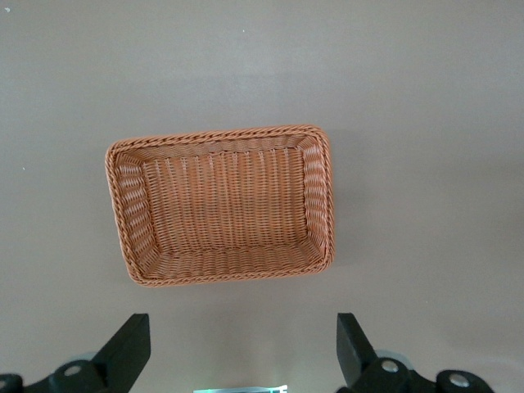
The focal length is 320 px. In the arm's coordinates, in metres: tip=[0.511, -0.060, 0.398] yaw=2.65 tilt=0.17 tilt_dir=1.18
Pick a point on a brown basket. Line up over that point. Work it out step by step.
Brown basket: at (217, 135)
Where the gripper would land: (254, 178)
Gap right in the picture ≈ -0.053 m
Gap up in the picture ≈ 0.076 m
Picture right, in the arm's axes = (cos(yaw), sin(yaw)) = (cos(2.65), sin(2.65)) = (-0.882, 0.472)
Picture up, in the arm's axes = (-sin(yaw), cos(yaw)) = (-0.472, -0.882)
Move = gap right · picture right + gap up · picture up = -0.053 · (-0.882, 0.472) + 0.076 · (-0.472, -0.882) = (0.011, -0.092) m
New position = tip + move = (0.511, -0.060) + (0.011, -0.092) = (0.522, -0.152) m
Length of the move = √(0.011² + (-0.092)²) = 0.093 m
Lined up to begin with (within 0.02 m)? 0.093 ≥ 0.02, so no
